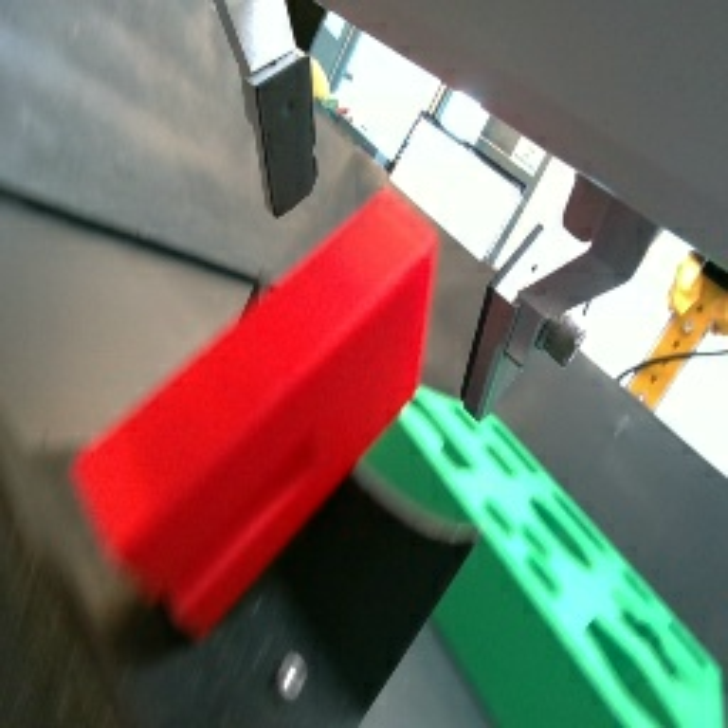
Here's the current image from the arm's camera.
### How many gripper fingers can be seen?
Two gripper fingers can be seen.

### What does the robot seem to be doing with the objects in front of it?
Picking or placing coloured blocks

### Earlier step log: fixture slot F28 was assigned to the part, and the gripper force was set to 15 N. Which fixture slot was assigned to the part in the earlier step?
The part was assigned to fixture slot F28.

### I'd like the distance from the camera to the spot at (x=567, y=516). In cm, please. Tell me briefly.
About 36.0 centimetres from the camera.

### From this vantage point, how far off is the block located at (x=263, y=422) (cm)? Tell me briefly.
About 10.7 centimetres from the camera.

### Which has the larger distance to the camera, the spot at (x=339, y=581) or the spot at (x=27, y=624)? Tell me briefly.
My answer is the spot at (x=339, y=581).

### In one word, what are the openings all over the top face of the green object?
Holes

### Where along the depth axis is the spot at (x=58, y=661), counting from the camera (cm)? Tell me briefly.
That's 11.6 centimetres.

